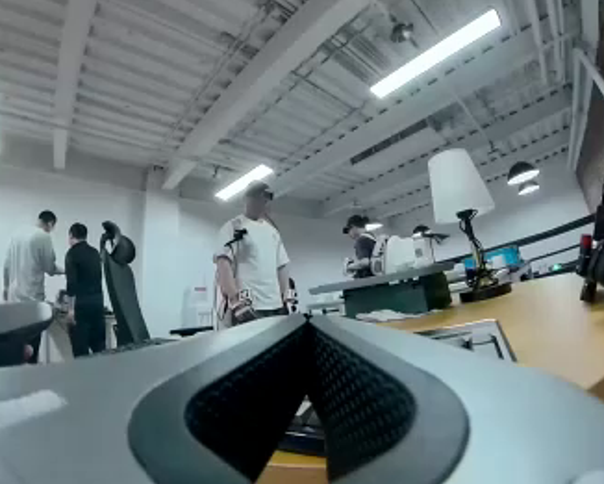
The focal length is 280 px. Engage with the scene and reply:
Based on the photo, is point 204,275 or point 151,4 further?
point 204,275

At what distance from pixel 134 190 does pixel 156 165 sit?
536 mm

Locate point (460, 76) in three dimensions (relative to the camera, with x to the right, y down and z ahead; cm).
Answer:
(190.4, -190.5, 265.7)

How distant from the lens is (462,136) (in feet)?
12.721

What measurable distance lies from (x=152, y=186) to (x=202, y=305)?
202.4 centimetres

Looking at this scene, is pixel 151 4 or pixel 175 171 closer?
pixel 151 4

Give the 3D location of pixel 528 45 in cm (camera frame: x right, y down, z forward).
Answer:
(250.6, -203.4, 202.1)

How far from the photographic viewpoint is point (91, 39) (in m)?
1.830

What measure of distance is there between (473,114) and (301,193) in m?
3.393

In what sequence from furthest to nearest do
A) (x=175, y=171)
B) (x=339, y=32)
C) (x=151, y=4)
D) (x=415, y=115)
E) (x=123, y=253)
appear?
(x=175, y=171) > (x=415, y=115) > (x=339, y=32) > (x=151, y=4) > (x=123, y=253)

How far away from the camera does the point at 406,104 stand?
3197mm

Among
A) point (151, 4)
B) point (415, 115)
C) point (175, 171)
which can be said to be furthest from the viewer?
point (175, 171)

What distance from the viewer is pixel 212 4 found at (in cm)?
172.8

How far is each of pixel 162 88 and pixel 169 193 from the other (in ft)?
6.696

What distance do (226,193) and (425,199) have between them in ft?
10.935

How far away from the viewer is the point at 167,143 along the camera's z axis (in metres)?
3.661

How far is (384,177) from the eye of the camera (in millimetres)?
4782

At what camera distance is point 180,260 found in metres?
4.284

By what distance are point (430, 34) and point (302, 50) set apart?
4.572 ft

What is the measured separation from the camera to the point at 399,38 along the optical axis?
1637mm

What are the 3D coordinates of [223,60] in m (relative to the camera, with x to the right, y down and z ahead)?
(-0.803, -1.745, 2.326)

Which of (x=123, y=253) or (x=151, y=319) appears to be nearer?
(x=123, y=253)

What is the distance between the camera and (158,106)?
9.446ft
